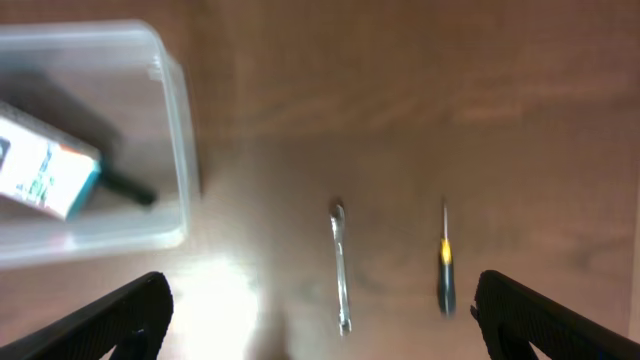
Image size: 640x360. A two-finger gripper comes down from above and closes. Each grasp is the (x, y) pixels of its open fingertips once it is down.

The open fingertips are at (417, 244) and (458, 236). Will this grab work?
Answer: No

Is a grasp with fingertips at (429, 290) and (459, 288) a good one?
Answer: Yes

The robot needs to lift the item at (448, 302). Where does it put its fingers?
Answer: [[433, 275], [458, 271]]

